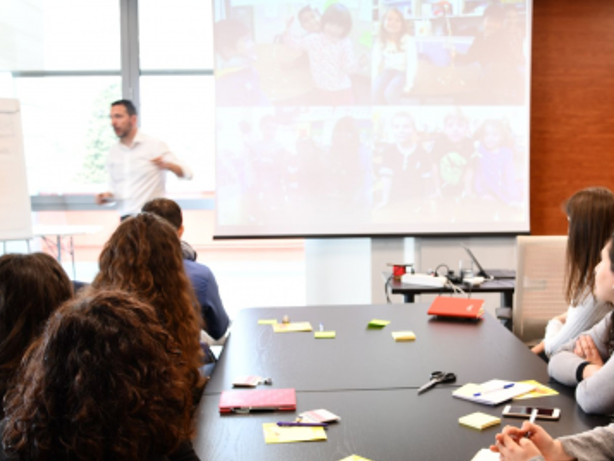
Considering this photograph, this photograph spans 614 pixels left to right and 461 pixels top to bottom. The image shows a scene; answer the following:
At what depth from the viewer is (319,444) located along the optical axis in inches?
70.5

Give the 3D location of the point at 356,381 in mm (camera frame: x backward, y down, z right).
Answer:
(-2293, 486, 162)

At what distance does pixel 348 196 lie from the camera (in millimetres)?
5687

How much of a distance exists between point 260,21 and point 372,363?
148 inches

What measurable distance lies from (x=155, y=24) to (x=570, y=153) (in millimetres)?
3658

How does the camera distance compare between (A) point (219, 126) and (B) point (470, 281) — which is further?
(A) point (219, 126)

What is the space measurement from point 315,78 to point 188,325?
371 centimetres

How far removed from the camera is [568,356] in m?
2.19

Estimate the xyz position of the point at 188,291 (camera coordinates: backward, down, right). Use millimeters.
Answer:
(-2338, 199, -385)

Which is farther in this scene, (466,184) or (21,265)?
(466,184)

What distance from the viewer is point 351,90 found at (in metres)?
5.61

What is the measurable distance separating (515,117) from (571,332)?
346 centimetres

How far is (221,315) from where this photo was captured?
120 inches

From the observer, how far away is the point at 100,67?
237 inches

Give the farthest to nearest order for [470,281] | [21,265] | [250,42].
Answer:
[250,42] > [470,281] > [21,265]

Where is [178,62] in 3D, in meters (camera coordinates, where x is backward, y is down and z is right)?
(-6.03, -1.42, -1.08)

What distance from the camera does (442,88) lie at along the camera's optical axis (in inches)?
222

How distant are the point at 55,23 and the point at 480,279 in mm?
4100

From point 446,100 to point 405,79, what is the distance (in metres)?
0.37

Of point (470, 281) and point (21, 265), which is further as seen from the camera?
point (470, 281)

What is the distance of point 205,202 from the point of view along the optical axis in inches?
237

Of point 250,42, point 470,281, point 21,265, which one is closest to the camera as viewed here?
point 21,265

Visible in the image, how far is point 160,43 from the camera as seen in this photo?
6070 millimetres
